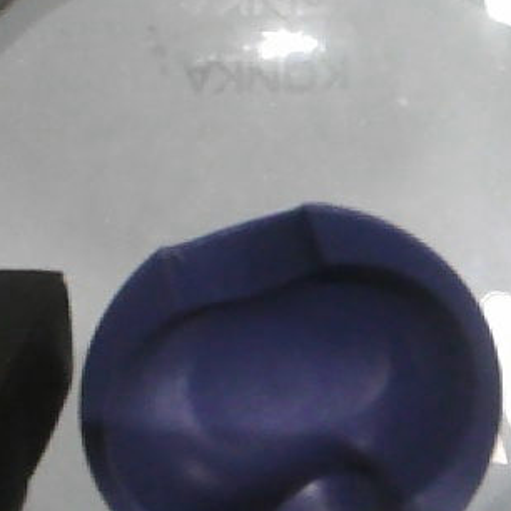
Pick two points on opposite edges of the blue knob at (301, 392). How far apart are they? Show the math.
Real span ≈ 6.1 cm
Edges: (84, 441), (494, 350)
Apparent span = √((494 − 84)² + (441 − 350)²) = 420 px
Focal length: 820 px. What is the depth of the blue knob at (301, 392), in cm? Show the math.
Depth = focal length × real span / apparent span = 820 × 6.1 / 420 = 11.9 cm
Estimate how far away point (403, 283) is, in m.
0.119
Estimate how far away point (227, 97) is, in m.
0.172
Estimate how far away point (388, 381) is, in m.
0.122
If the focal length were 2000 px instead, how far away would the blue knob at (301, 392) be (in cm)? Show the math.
Depth = focal length × real span / apparent span = 2000 × 6.1 / 420 = 29.0 cm
